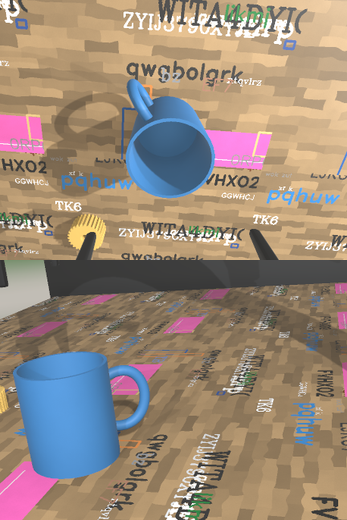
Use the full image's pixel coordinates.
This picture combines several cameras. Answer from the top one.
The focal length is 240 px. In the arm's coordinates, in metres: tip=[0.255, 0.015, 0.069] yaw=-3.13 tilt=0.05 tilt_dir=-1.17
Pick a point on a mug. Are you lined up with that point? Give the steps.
Mug: pixel (166, 146)
Where the gripper would land: (164, 138)
Gap right in the image ≈ 0.003 m
Gap up in the image ≈ -0.011 m
Image right, in the arm's axes = (cos(yaw), sin(yaw)) = (cos(-3.13), sin(-3.13)) = (-1.000, -0.012)
Image up, in the arm's axes = (-sin(yaw), cos(yaw)) = (0.012, -1.000)
Move = gap right × image right + gap up × image up = 0.003 × (-1.000, -0.012) + (-0.011) × (0.012, -1.000) = (-0.003, 0.011) m
New position = tip + move = (0.255, 0.015) + (-0.003, 0.011) = (0.252, 0.026) m
Length of the move = √((-0.003)² + 0.011²) = 0.011 m
Lined up (within 0.02 m)? 0.011 < 0.02, so yes
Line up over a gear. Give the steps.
Gear: pixel (84, 227)
Where the gripper would land: (164, 138)
Gap right in the image ≈ -0.115 m
Gap up in the image ≈ -0.128 m
Image right, in the arm's axes = (cos(yaw), sin(yaw)) = (cos(-3.13), sin(-3.13)) = (-1.000, -0.012)
Image up, in the arm's axes = (-sin(yaw), cos(yaw)) = (0.012, -1.000)
Move = gap right × image right + gap up × image up = -0.115 × (-1.000, -0.012) + (-0.128) × (0.012, -1.000) = (0.113, 0.129) m
New position = tip + move = (0.255, 0.015) + (0.113, 0.129) = (0.368, 0.144) m
Length of the move = √(0.113² + 0.129²) = 0.171 m
Lined up before moving (within 0.02 m)? 0.171 ≥ 0.02, so no
